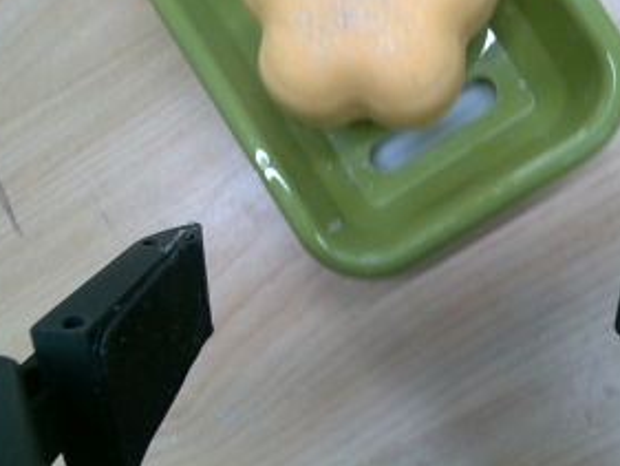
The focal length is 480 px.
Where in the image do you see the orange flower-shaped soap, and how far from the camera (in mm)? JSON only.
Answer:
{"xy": [371, 43], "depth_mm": 108}

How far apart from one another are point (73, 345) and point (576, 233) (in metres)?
0.135

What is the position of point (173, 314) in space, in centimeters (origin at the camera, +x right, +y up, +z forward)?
(-2.4, -1.4, 8.7)

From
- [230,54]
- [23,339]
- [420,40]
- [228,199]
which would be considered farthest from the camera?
[23,339]

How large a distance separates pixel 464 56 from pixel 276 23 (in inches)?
1.77

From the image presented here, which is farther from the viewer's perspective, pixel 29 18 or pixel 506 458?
pixel 29 18

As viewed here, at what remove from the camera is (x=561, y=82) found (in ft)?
0.418

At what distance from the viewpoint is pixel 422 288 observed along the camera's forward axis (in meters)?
0.154

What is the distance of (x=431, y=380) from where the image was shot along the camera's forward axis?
157mm

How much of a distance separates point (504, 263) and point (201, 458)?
0.132m

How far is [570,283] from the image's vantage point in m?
0.141

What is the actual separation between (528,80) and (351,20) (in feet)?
0.197

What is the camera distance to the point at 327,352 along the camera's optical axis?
0.543 ft

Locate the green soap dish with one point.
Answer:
(515, 142)

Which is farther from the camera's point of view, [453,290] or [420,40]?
[453,290]

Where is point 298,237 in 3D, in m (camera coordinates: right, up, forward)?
(-0.002, -0.001, 0.127)

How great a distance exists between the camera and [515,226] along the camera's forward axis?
14.4 centimetres

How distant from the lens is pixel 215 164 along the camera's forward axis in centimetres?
17.0

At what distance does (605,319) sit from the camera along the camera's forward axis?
0.457 ft
